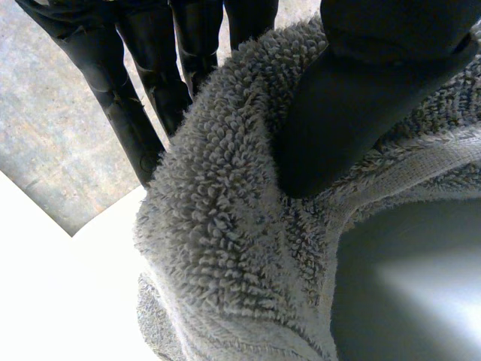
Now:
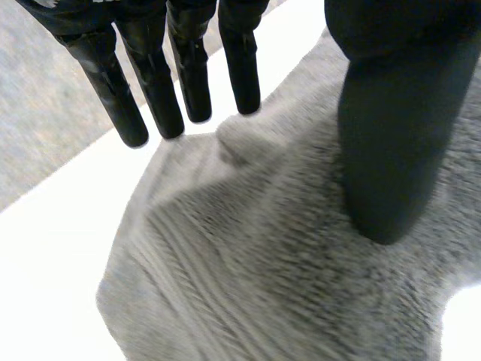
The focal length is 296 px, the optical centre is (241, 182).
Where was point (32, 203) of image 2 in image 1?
[138, 196]
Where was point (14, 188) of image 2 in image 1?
[127, 183]
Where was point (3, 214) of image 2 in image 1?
[117, 203]
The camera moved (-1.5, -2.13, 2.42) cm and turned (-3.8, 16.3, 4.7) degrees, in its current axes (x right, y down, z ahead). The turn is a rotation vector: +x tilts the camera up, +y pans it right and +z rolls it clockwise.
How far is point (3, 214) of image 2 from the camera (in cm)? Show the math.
Same point in image 1: (117, 203)
Lens distortion: small
Without the rotation = (117, 203) rotated by (3.8, -16.3, -4.7) degrees = (4, 201)
Parallax in y = 201 - 214 = -13 px
Pixels from centre = 201 - 182 = 19 px
Depth = (focal length × move down - pixels from centre × move ahead) / parallax = (296 × (-2.13) - 19 × 2.42) / (-13) = (-630.48 - 45.98) / (-13) = -676.46 / (-13) = 52.0 cm
